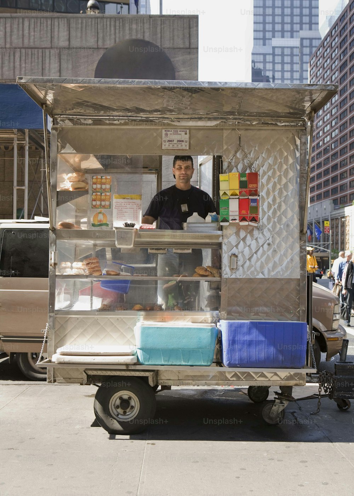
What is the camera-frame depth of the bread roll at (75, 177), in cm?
538.7
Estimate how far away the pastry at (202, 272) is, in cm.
528.1
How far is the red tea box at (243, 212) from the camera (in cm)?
509.8
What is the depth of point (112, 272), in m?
5.29
